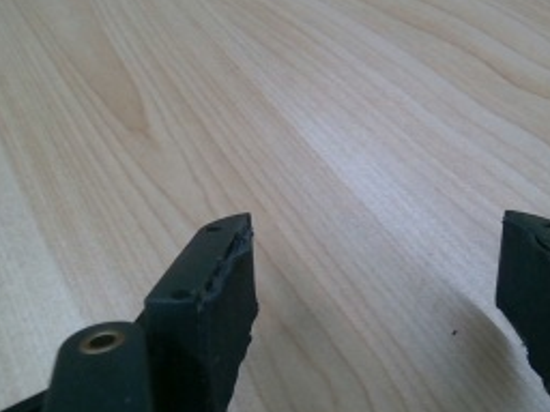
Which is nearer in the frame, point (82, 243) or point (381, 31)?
point (82, 243)

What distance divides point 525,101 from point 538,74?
1.5 cm

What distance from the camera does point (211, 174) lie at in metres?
0.143

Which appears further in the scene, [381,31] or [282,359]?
[381,31]

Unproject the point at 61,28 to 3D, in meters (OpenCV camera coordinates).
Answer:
(-0.082, -0.069, 0.195)

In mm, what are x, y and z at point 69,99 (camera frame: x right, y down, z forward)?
(-69, -36, 171)

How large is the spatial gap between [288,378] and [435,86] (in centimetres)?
10.5

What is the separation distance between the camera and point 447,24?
16.9cm

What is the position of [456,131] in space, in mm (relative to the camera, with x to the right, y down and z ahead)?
(57, -23, 140)

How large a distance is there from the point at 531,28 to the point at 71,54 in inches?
6.74

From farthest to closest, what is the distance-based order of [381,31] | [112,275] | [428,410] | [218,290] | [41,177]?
[381,31], [41,177], [112,275], [428,410], [218,290]

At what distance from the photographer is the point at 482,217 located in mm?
122

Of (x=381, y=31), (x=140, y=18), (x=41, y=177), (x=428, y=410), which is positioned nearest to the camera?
(x=428, y=410)

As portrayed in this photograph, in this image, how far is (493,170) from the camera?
130mm

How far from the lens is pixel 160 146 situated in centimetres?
15.2

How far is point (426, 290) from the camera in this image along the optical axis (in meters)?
0.113

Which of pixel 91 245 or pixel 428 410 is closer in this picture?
pixel 428 410

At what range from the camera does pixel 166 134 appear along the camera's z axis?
0.155m

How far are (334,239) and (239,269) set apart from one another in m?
0.046

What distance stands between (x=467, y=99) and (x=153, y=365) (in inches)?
4.96

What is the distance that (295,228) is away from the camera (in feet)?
0.422

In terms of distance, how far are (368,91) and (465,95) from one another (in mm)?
32

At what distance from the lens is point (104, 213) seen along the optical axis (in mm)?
141
